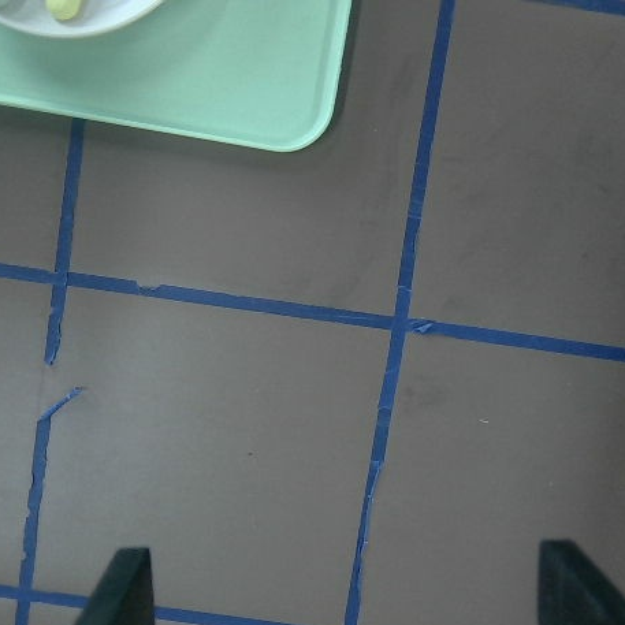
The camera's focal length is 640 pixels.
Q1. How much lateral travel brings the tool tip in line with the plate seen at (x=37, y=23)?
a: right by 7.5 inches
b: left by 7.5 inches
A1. b

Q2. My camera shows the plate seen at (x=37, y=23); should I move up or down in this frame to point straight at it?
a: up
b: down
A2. a

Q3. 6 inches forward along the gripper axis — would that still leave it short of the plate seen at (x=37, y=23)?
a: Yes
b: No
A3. a

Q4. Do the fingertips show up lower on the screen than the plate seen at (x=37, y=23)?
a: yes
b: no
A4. a

